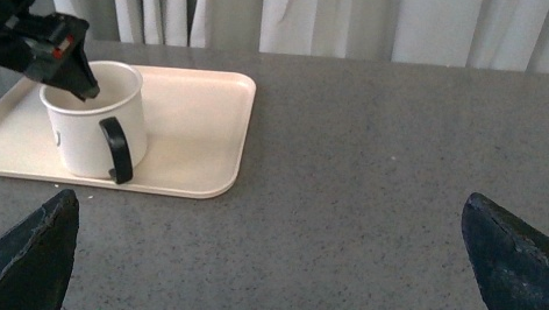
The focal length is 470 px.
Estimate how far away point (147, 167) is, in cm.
47.2
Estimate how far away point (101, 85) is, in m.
0.491
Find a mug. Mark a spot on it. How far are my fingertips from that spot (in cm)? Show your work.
Where the fingertips would meet: pixel (269, 205), depth ≈ 10.0 cm
Mug: pixel (99, 131), depth ≈ 42.0 cm
Ahead = object depth - fingertip depth = 42.0 - 10.0 = 32.0 cm
Right of the fingertips ≈ -12.9 cm
Down from the fingertips ≈ 0.5 cm
Total distance = √(ahead² + right² + down²) = √(32.0² + (-12.9)² + 0.5²) = 34.5 cm
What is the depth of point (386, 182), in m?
0.453
